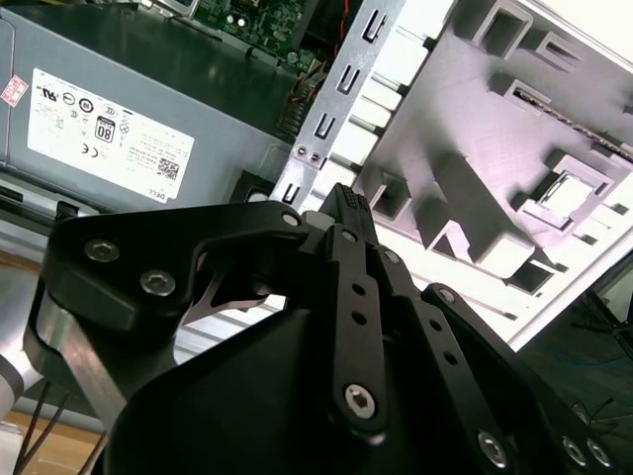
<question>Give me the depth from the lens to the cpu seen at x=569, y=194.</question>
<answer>35.2 cm</answer>
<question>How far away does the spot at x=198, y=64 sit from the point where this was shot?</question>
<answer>22.8 cm</answer>
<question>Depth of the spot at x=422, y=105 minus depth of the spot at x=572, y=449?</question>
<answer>25.4 cm</answer>
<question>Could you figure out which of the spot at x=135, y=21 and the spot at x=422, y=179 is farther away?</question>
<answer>the spot at x=422, y=179</answer>
